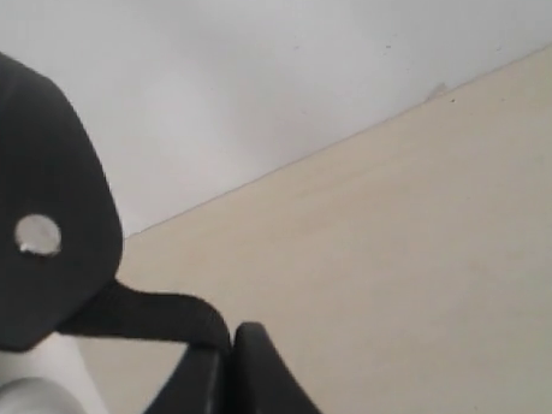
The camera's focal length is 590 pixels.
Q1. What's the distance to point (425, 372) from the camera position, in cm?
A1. The depth is 37.5 centimetres.

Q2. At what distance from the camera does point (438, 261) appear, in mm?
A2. 423 millimetres from the camera.

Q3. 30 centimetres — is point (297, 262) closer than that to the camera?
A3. No.

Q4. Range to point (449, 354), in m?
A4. About 0.373 metres from the camera.

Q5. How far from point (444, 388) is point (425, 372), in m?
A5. Estimated: 0.017 metres.

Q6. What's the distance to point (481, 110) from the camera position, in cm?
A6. That's 49.2 centimetres.

